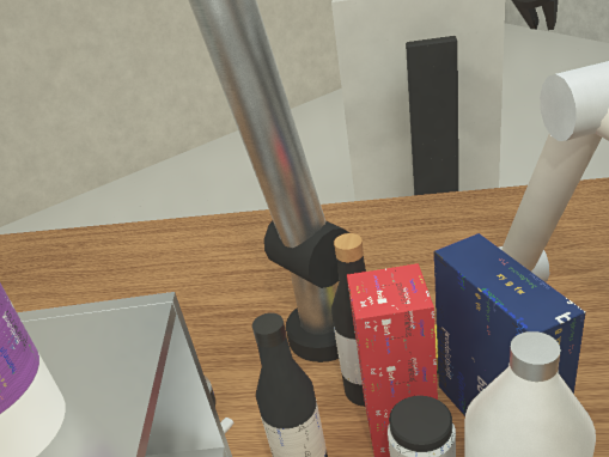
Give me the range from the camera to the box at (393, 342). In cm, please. 61.8 cm.
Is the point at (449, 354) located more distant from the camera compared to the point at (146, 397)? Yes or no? Yes.
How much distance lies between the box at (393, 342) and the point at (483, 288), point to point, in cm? 10.2 cm.
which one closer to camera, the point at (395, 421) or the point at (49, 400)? The point at (49, 400).
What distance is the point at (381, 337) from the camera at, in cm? 61.3 cm.
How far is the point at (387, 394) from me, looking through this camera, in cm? 65.7 cm.
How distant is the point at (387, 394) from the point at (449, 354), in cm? 11.2 cm.
